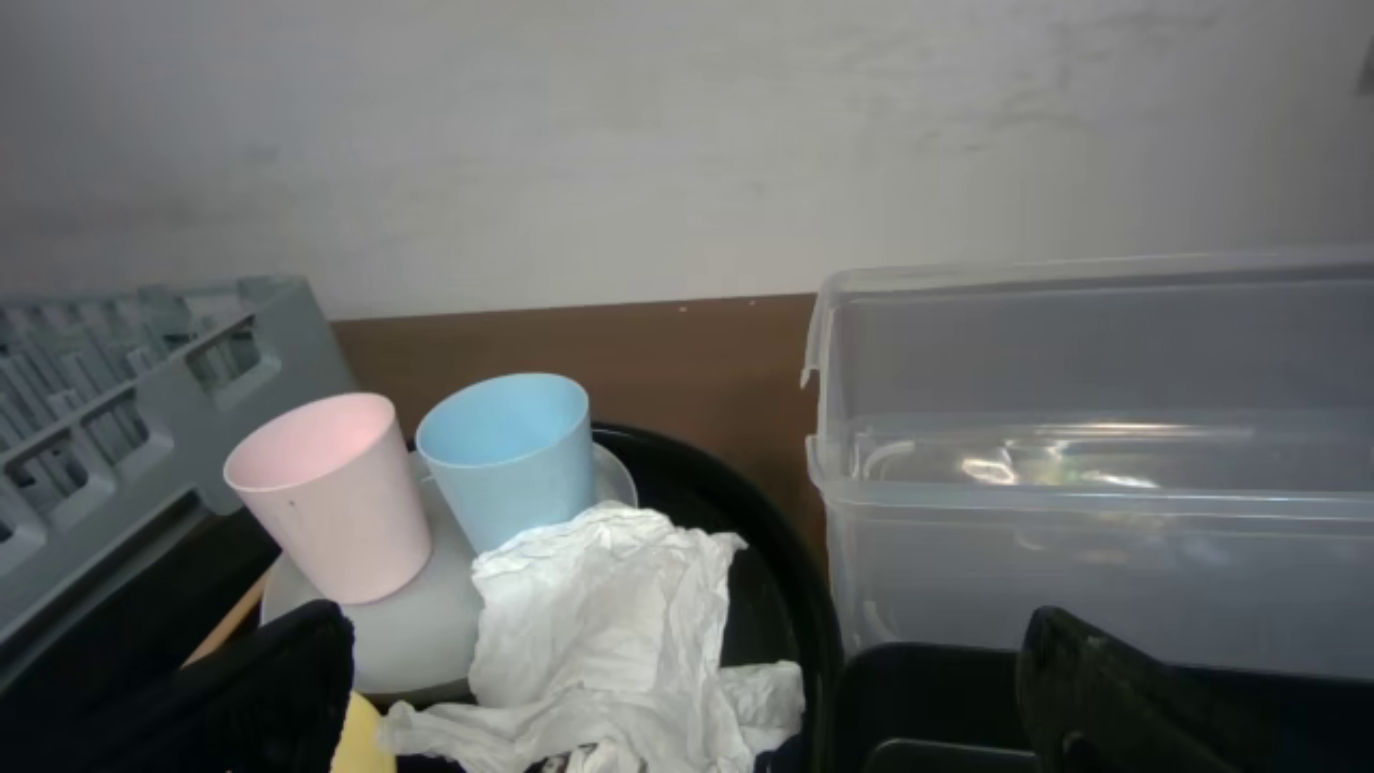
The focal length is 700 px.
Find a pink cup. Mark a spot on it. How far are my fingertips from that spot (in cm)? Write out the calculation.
Where the fingertips would meet: pixel (679, 640), depth ≈ 9.5 cm
Pink cup: pixel (303, 494), depth ≈ 29.2 cm
Ahead = object depth - fingertip depth = 29.2 - 9.5 = 19.7 cm
Right of the fingertips ≈ -15.9 cm
Down from the fingertips ≈ 1.2 cm
Total distance = √(ahead² + right² + down²) = √(19.7² + (-15.9)² + 1.2²) = 25.3 cm
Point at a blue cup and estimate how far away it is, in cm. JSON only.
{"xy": [503, 439], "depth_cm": 34.5}
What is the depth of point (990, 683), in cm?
23.2
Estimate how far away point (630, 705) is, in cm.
21.8
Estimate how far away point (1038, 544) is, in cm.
21.3
